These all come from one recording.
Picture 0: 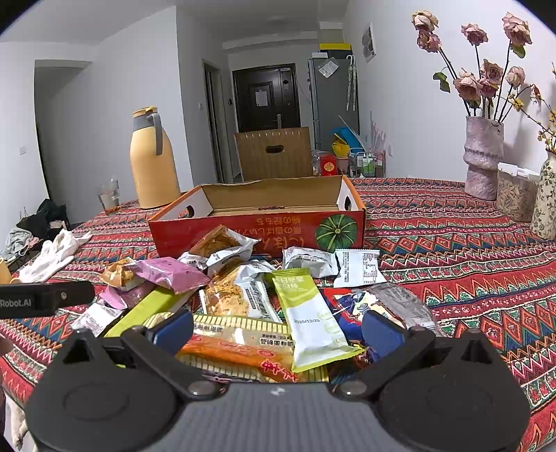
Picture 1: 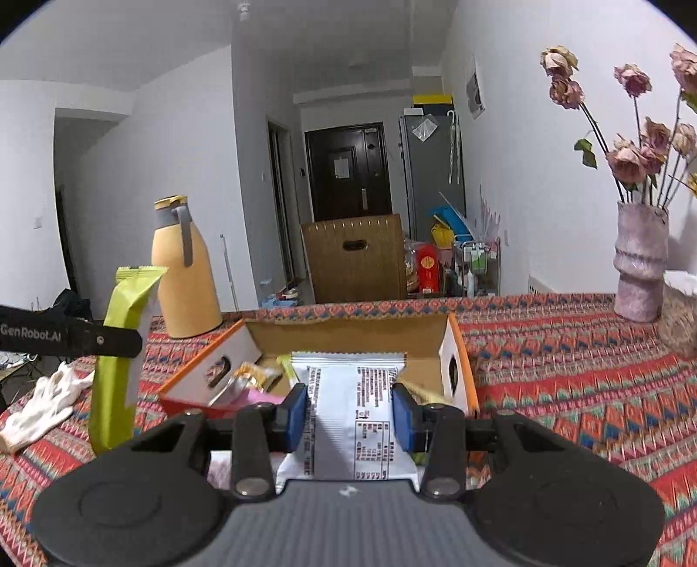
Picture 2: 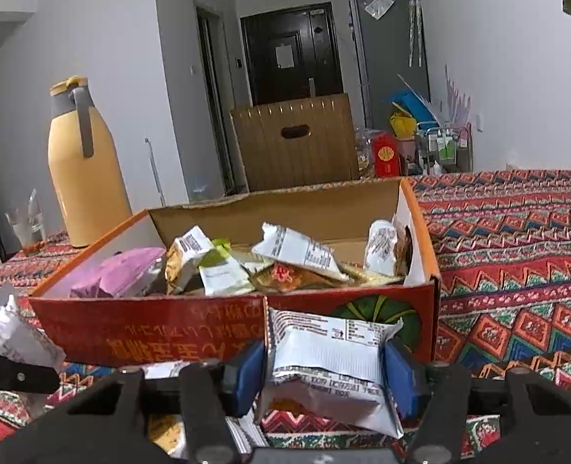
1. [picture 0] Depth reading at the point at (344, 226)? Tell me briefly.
Approximately 33.7 centimeters.
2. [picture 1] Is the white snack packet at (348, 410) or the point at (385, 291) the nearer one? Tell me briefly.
the white snack packet at (348, 410)
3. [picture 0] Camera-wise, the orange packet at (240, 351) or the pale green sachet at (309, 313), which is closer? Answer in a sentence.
The nearer one is the orange packet.
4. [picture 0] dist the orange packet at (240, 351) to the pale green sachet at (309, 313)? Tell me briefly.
Around 7.6 centimeters.
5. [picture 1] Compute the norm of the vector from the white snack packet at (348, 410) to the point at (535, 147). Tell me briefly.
Roughly 151.2 centimeters in a straight line.
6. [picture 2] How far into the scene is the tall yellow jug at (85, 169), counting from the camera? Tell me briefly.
Roughly 58.3 centimeters.
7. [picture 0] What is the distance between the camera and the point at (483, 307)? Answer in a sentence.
I'd say 22.3 centimeters.
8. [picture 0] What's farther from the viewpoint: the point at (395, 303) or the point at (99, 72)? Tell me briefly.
Farther: the point at (99, 72)
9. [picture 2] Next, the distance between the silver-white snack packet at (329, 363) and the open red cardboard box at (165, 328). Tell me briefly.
Straight line: 14.8 centimeters.
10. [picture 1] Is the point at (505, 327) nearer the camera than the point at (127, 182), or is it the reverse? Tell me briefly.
The point at (505, 327), I think.
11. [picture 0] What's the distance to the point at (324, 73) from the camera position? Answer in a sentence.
It's roughly 250.5 centimeters from the lens.
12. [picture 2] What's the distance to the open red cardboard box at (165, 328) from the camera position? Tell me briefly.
Depth: 23.3 centimeters.
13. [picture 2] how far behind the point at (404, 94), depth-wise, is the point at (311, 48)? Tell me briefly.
About 183.6 centimeters further away.
